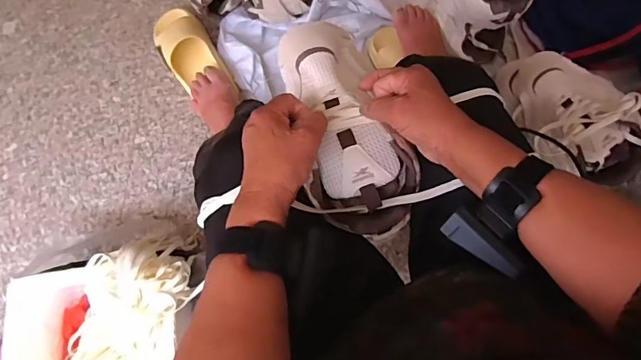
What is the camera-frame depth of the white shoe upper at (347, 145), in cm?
46.3
